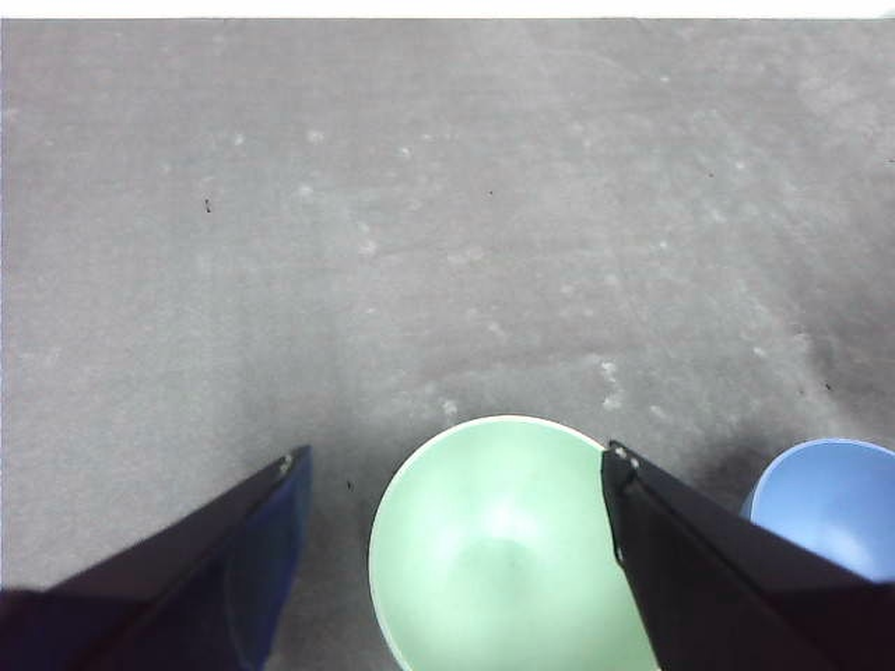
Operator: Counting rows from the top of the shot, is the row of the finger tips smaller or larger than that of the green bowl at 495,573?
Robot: smaller
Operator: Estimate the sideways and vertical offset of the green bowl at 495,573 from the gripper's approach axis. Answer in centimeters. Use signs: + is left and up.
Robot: [-2.1, -18.1]
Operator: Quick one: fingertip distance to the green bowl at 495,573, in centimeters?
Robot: 25.3
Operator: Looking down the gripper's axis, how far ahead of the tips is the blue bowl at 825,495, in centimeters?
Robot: 21.8
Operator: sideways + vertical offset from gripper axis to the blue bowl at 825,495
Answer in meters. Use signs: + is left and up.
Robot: [-0.226, -0.157]
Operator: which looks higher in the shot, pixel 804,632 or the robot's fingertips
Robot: the robot's fingertips
